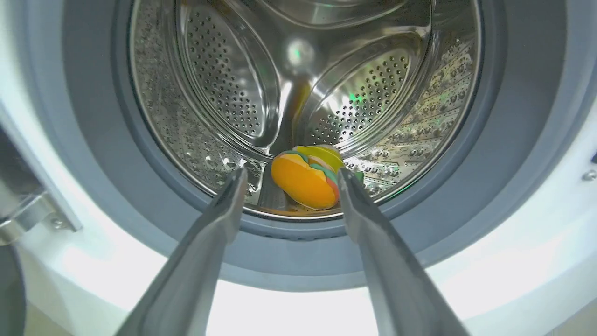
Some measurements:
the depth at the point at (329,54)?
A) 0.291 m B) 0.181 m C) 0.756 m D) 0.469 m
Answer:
D
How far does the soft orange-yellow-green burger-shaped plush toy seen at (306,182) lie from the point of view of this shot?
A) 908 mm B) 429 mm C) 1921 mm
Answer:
B
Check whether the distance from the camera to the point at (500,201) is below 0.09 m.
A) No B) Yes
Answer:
A
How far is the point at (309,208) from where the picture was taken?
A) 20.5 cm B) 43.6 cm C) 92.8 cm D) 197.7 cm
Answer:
B
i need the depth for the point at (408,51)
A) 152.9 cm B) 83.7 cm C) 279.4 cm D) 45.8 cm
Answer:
D
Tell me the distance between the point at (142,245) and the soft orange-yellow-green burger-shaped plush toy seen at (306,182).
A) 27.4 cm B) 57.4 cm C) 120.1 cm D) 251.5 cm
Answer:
A
